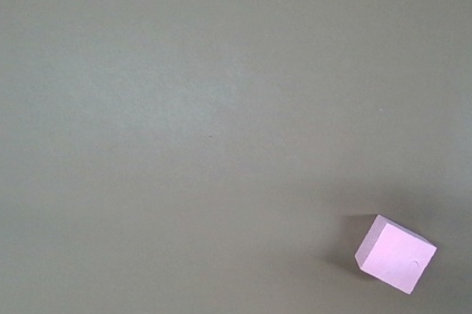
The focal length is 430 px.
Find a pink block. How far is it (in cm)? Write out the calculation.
Pixel: (395, 255)
Opposite edges: (381, 280), (407, 229)
Apparent size = √((407 − 381)² + (280 − 229)²) = 57 px
True size ≈ 6.3 cm
Distance = focal length × true size ÷ apparent size = 430 × 6.3 ÷ 57 = 47.5 cm
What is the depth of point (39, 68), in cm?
51.9
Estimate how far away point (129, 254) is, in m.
0.547
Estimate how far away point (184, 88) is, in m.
0.515
